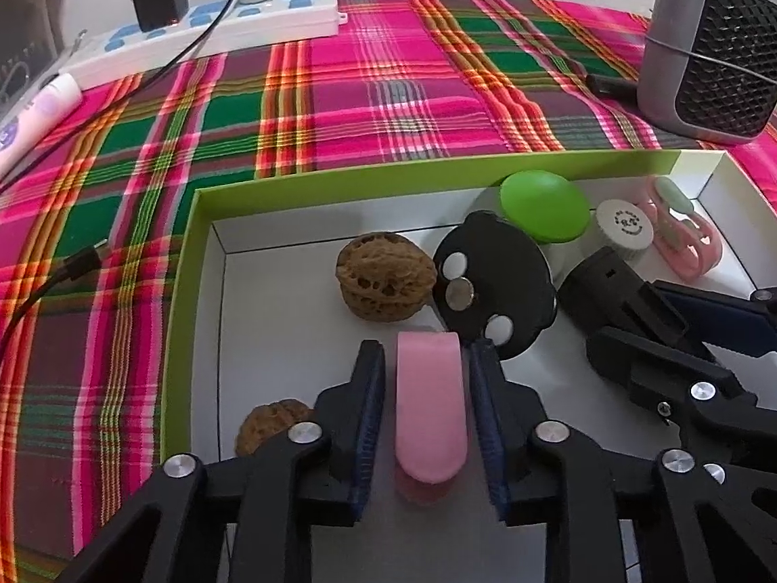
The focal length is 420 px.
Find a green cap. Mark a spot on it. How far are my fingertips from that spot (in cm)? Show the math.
Where the fingertips would meet: at (424, 354), depth ≈ 13.1 cm
Green cap: at (547, 206), depth ≈ 13.8 cm
Forward = object depth − fingertip depth = 13.8 − 13.1 = 0.7 cm
Right of the fingertips ≈ 4.2 cm
Down from the fingertips ≈ -4.8 cm
Straight-line distance = √(forward² + right² + down²) = √(0.7² + 4.2² + (-4.8)²) = 6.4 cm
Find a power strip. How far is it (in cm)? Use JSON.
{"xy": [299, 13], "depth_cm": 27.0}
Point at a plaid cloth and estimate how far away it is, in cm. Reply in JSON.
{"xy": [427, 74], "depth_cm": 25.4}
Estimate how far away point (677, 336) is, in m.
0.12
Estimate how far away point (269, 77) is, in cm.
24.4
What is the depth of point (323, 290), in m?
0.14
